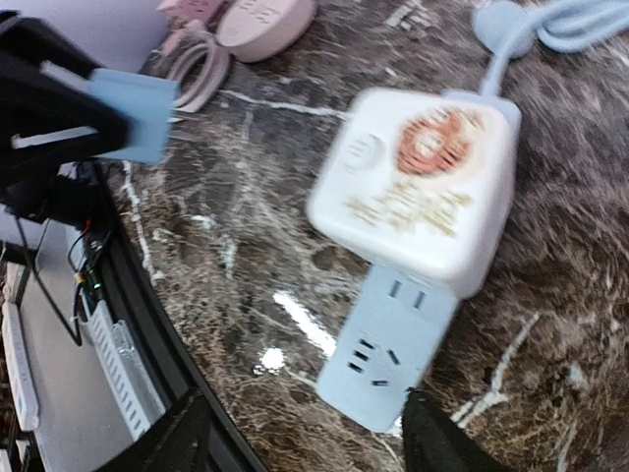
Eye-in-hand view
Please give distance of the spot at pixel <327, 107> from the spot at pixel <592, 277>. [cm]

20.1

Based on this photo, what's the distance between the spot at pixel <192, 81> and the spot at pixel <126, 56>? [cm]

25.2

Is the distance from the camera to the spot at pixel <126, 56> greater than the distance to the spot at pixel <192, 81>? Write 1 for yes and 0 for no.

1

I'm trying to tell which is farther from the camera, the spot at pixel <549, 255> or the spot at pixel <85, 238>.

spot at pixel <85, 238>

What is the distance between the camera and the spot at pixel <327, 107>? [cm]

23.2

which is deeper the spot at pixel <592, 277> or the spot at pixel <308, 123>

spot at pixel <308, 123>

